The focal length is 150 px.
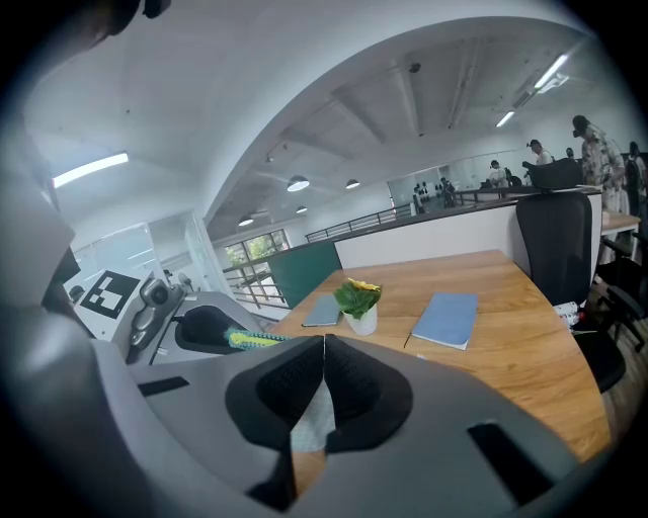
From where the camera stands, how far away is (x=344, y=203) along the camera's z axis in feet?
18.459

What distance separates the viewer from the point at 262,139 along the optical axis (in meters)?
1.228

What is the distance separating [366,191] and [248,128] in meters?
4.767

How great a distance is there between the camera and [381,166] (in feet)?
15.290

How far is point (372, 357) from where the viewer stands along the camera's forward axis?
2.80 inches

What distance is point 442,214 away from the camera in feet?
2.137

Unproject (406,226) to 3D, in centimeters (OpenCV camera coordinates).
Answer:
(44.7, -18.3, 76.7)

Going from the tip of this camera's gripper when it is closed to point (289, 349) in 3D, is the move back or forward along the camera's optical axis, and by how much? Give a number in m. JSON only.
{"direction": "back", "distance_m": 0.025}

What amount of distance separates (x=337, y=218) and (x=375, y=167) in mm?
2330

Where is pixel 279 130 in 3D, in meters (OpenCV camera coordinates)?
(-0.427, -1.245, 1.176)

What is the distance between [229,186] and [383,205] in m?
4.868

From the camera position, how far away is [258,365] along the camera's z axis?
61 mm

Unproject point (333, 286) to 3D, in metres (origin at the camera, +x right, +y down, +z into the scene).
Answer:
(0.051, 0.155, 0.857)

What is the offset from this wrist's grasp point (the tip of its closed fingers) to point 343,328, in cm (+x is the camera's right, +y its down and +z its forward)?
(7.3, 18.3, 39.1)

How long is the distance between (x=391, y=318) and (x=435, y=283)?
0.826 ft

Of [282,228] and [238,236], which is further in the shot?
[282,228]

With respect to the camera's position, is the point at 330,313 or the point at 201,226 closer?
the point at 330,313

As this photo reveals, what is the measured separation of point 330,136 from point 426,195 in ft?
12.226

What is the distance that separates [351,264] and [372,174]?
16.923 feet

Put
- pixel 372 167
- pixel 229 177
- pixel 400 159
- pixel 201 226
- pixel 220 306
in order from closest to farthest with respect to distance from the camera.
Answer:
pixel 220 306 < pixel 229 177 < pixel 201 226 < pixel 400 159 < pixel 372 167

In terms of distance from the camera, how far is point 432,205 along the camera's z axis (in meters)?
4.465

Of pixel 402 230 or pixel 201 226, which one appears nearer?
pixel 402 230

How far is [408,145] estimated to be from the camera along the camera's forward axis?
3.953 meters

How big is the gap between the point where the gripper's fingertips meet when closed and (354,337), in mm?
394

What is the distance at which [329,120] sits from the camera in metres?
2.730

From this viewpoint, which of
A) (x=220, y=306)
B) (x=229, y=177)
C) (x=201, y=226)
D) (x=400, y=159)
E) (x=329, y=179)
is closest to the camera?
(x=220, y=306)

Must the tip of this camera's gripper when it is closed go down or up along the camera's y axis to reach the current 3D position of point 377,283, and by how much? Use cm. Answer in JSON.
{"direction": "down", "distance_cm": 6.4}
